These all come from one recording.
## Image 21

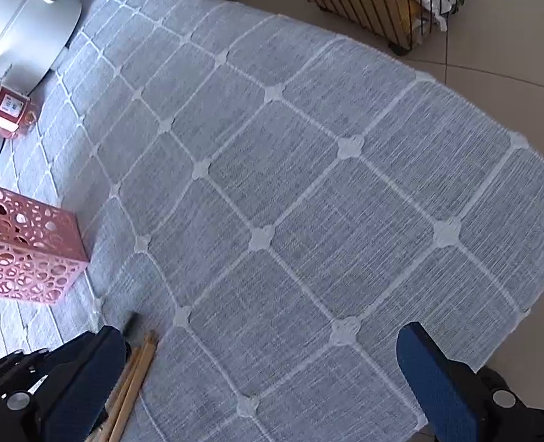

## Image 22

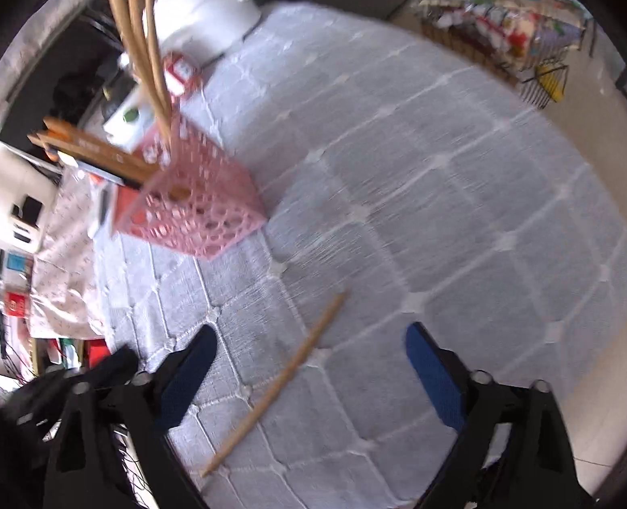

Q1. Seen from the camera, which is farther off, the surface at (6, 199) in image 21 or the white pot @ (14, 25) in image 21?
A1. white pot @ (14, 25) in image 21

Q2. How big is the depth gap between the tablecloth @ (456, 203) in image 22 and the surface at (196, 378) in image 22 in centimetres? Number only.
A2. 5.8

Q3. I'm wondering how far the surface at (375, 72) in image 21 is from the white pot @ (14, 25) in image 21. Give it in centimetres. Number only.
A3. 48.7

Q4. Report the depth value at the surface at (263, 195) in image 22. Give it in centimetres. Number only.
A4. 20.4

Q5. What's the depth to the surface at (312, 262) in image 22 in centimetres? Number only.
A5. 17.2

